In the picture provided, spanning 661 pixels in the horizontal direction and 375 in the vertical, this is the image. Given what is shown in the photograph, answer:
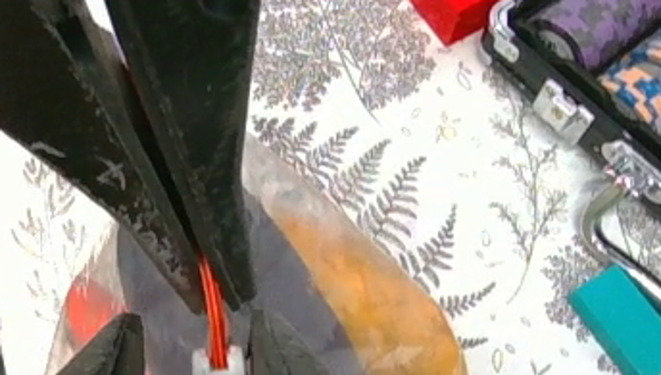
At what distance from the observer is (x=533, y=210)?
16.74 inches

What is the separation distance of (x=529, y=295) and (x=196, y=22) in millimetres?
332

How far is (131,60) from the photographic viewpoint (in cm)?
10.4

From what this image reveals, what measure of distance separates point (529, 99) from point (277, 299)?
0.290m

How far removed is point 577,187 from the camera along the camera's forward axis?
0.432 meters

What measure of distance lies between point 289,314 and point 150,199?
0.060 meters

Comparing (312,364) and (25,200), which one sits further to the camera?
(25,200)

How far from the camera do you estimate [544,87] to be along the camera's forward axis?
418 millimetres

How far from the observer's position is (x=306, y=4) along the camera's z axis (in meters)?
0.468

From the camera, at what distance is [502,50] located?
0.431m

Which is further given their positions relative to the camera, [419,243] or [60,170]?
[419,243]

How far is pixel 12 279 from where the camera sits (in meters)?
0.388

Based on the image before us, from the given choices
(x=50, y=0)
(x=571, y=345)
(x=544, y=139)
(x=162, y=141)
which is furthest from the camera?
(x=544, y=139)

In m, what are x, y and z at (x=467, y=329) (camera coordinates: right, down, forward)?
(0.062, 0.066, 0.397)

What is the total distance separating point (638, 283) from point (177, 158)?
330mm

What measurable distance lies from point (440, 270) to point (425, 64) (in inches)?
4.53

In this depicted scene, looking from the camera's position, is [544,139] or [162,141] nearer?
[162,141]

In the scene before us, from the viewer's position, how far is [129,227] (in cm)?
13.0

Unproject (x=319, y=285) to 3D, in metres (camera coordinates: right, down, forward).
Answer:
(-0.003, 0.022, 0.188)

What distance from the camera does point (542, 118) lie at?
44.8 cm

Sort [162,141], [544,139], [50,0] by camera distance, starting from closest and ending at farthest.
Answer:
[50,0] → [162,141] → [544,139]

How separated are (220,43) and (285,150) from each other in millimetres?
323

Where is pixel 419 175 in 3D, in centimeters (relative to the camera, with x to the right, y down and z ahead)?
(4.3, -0.5, 42.9)
